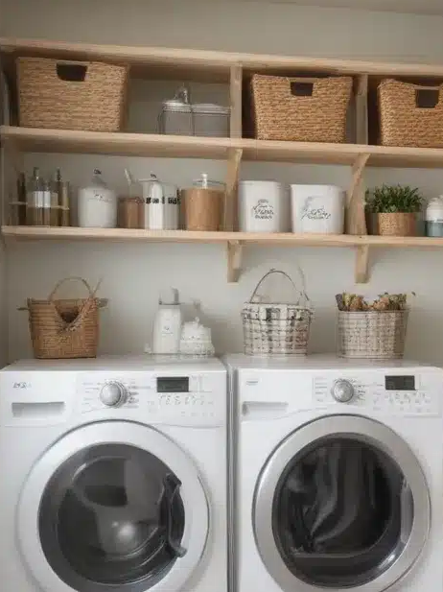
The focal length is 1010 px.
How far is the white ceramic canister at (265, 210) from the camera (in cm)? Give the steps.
Endpoints: (262, 180), (262, 233)
Actual size ~ 17.1 cm
Size in pixels = 233 - 180 = 53 px
Depth = focal length * actual size / size in pixels = 1010 * 17.1 / 53 = 325.9 cm
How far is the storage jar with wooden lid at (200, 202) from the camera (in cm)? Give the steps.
Endpoints: (203, 173), (203, 231)
Actual size ~ 18.3 cm
Size in pixels = 231 - 173 = 58 px
Depth = focal length * actual size / size in pixels = 1010 * 18.3 / 58 = 318.7 cm
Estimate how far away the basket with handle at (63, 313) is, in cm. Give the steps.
Endpoints: (20, 307), (105, 306)
Actual size ~ 26.0 cm
Size in pixels = sqrt((105 - 20)**2 + (307 - 306)**2) = 85 px
Depth = focal length * actual size / size in pixels = 1010 * 26.0 / 85 = 308.9 cm
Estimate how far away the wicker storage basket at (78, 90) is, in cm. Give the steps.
Endpoints: (16, 91), (125, 97)
Actual size ~ 32.7 cm
Size in pixels = sqrt((125 - 16)**2 + (97 - 91)**2) = 109 px
Depth = focal length * actual size / size in pixels = 1010 * 32.7 / 109 = 303.0 cm
